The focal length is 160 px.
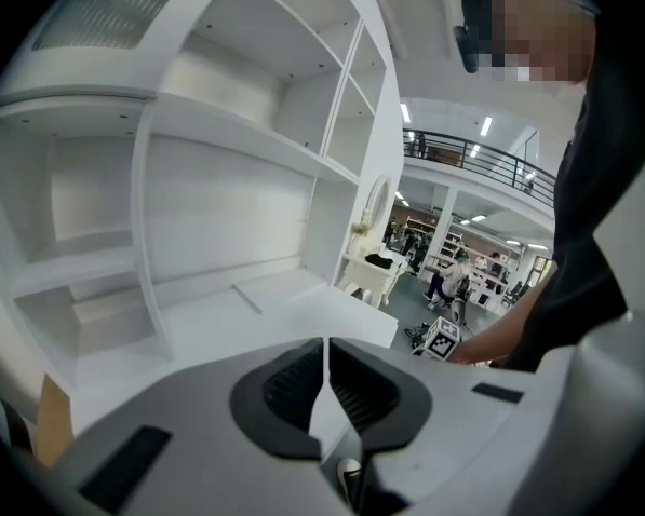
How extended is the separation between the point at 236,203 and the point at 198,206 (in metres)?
0.132

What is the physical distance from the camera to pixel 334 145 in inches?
26.64

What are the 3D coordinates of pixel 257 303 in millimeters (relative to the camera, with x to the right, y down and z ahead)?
(-230, 163, 542)

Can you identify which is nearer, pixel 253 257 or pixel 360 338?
pixel 360 338

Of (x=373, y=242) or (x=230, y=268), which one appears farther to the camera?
(x=373, y=242)

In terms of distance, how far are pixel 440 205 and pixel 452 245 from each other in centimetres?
125.4

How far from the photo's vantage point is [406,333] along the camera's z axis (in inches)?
68.79

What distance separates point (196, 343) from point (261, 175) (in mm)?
590

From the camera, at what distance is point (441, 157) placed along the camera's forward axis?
3102 mm

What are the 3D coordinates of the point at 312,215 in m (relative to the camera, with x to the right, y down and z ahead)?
(-0.050, -0.222, 0.826)

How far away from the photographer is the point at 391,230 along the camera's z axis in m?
5.286

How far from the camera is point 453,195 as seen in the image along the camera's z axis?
2965mm

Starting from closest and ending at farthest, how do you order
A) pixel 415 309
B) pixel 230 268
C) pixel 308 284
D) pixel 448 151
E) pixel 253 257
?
pixel 230 268
pixel 253 257
pixel 308 284
pixel 415 309
pixel 448 151

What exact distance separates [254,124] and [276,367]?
37.1 cm

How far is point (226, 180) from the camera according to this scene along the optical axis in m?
0.460

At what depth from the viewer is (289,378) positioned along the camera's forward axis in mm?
70

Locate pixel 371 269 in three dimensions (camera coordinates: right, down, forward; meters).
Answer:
(0.409, 0.095, 1.332)

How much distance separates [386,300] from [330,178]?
2.049 m

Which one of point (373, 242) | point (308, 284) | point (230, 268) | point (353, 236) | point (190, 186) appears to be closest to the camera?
point (190, 186)

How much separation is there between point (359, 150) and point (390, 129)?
1.135 m

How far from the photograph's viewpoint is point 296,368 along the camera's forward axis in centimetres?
7.6

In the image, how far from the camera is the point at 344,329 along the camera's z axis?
1.791 feet

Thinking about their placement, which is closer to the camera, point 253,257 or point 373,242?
point 253,257
